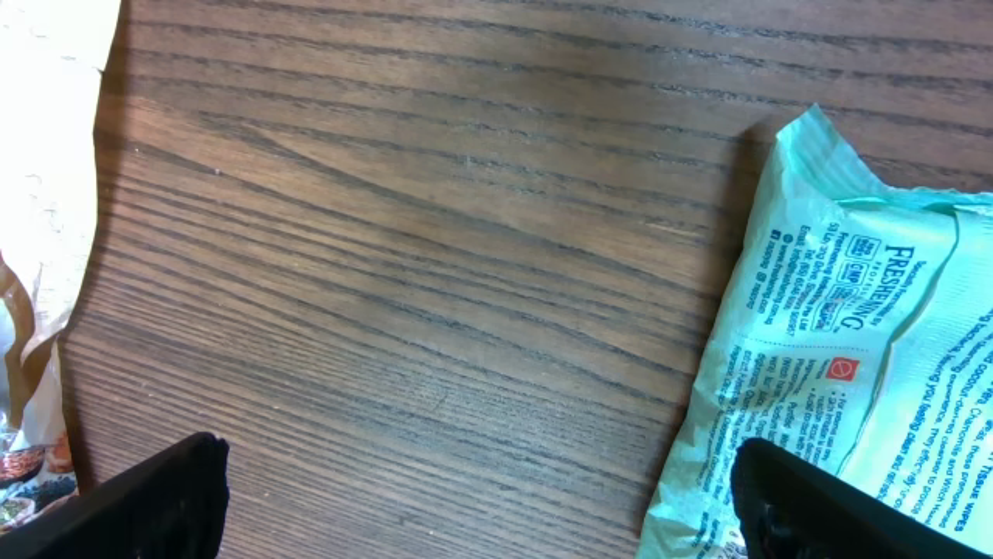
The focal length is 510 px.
If the end effector wanted to touch the teal wipes pack, how should it shift along each of its own axes? right 7.1 cm / up 1.3 cm / forward 1.3 cm
